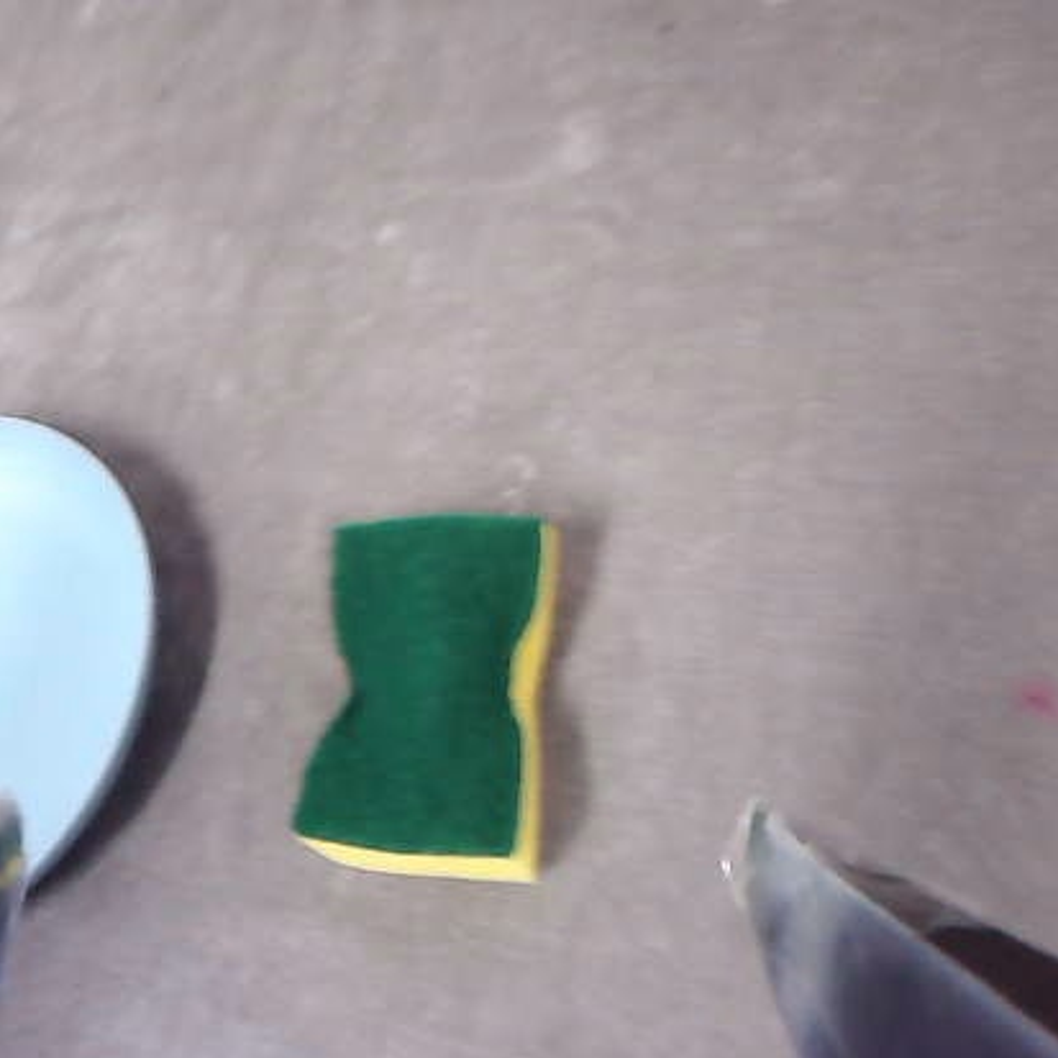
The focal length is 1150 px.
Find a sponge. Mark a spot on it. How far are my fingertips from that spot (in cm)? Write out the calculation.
Where the fingertips would meet: pixel (385, 834), depth: about 13.4 cm
Sponge: pixel (426, 769), depth: about 31.2 cm
Ahead = object depth - fingertip depth = 31.2 - 13.4 = 17.8 cm
Right of the fingertips: about 1.1 cm
Down from the fingertips: about 1.7 cm
Total distance = sqrt(ahead^2 + right^2 + down^2) = sqrt(17.8^2 + 1.1^2 + 1.7^2) = 17.9 cm
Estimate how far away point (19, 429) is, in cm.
43.7
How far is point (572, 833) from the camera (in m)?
0.323
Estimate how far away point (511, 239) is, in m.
0.409
